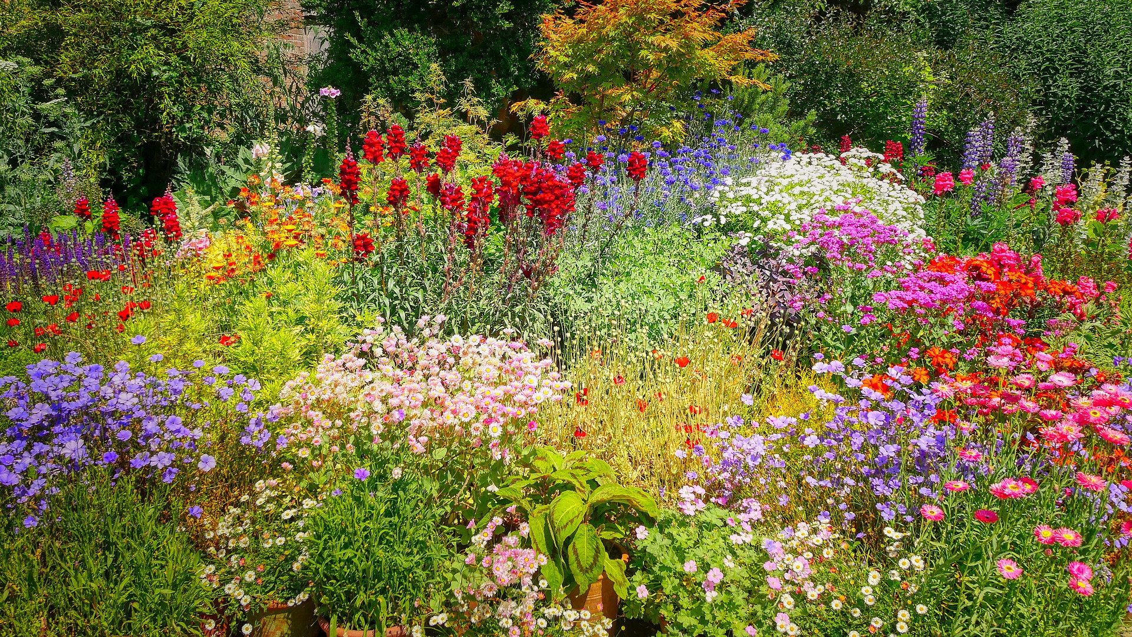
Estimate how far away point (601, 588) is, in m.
2.262
